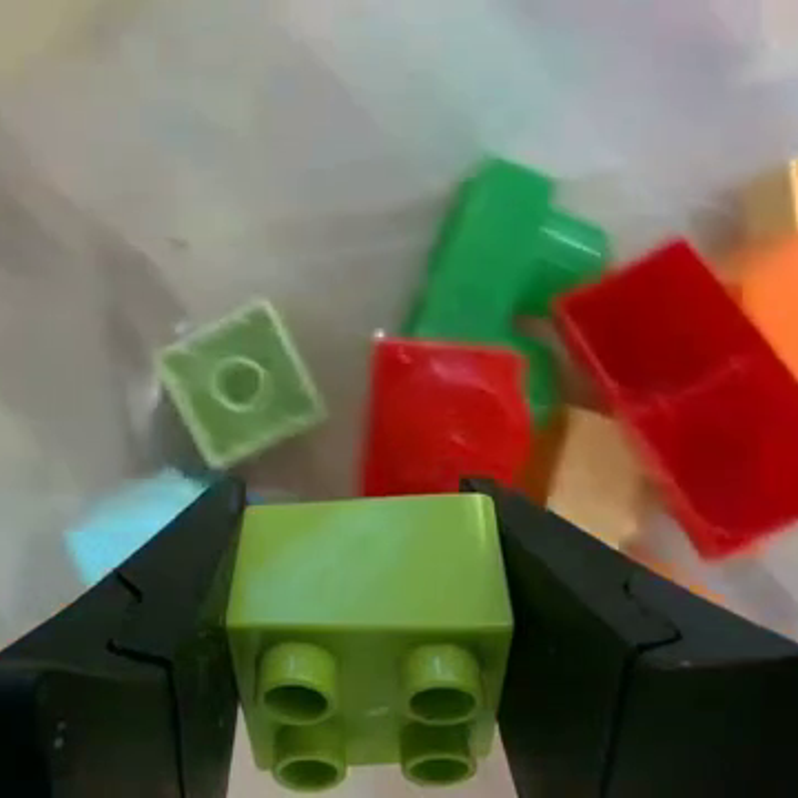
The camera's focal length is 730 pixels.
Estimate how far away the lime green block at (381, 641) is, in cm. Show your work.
True size ≈ 3.1 cm
Edge pixels: (232, 649), (511, 635)
Apparent size = √((511 − 232)² + (649 − 635)²) = 279 px
Depth = focal length × true size / apparent size = 730 × 3.1 / 279 = 8.1 cm
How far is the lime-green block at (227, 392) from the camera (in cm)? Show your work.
True size ≈ 3.2 cm
Edge pixels: (182, 416), (298, 356)
Apparent size = √((298 − 182)² + (416 − 356)²) = 131 px
Depth = focal length × true size / apparent size = 730 × 3.2 / 131 = 17.8 cm
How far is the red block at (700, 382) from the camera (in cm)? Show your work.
True size ≈ 6.4 cm
Edge pixels: (628, 269), (788, 521)
Apparent size = √((788 − 628)² + (521 − 269)²) = 299 px
Depth = focal length × true size / apparent size = 730 × 6.4 / 299 = 15.6 cm
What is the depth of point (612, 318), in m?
0.167
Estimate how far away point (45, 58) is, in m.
0.199
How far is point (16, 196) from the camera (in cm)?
20.2
